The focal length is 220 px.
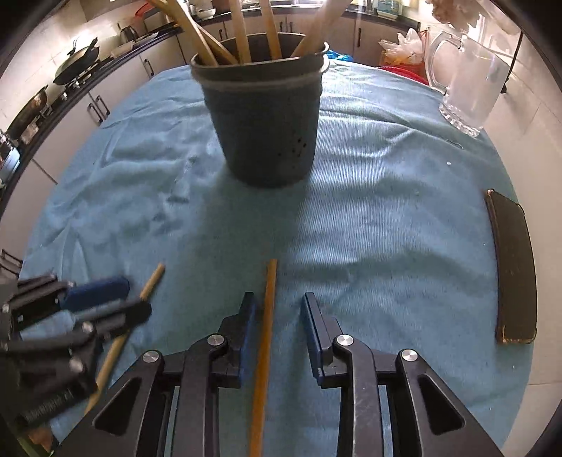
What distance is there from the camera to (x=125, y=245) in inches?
6.11

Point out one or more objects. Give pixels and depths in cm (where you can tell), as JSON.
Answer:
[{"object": "dark flat case", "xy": [514, 270]}, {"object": "glass jug", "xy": [471, 81]}, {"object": "dark perforated utensil holder", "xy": [263, 123], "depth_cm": 10.8}]

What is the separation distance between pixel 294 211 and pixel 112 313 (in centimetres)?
14.0

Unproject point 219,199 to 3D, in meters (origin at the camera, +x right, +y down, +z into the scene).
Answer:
(-0.045, -0.034, 0.165)

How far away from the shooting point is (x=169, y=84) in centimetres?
29.6

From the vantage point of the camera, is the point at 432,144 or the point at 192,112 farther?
the point at 192,112

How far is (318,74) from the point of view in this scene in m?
0.089

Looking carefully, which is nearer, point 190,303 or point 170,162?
point 190,303

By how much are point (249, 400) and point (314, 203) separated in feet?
0.469

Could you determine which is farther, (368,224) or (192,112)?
(192,112)

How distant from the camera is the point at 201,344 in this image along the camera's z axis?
0.074 m

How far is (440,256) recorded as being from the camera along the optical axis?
131mm

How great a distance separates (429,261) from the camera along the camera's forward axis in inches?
5.16

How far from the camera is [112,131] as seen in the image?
0.247m

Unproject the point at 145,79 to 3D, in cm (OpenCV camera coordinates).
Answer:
(-74.5, -92.3, 78.4)

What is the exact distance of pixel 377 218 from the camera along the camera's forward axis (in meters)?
0.148

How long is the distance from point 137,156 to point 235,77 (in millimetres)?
193

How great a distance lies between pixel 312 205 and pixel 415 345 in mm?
124
